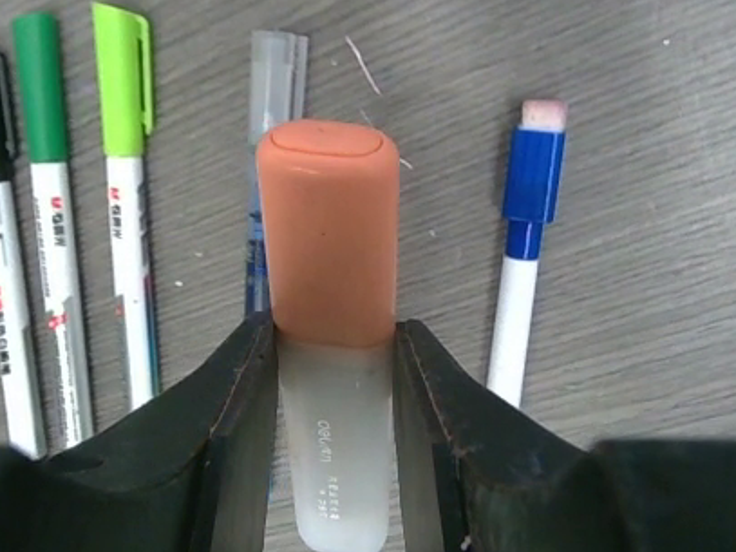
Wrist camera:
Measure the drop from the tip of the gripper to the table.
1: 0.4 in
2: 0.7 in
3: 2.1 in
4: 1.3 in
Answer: 3: 2.1 in
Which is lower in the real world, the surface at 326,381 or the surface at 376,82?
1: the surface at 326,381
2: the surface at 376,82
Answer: 2: the surface at 376,82
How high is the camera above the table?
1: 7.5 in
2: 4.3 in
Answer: 1: 7.5 in
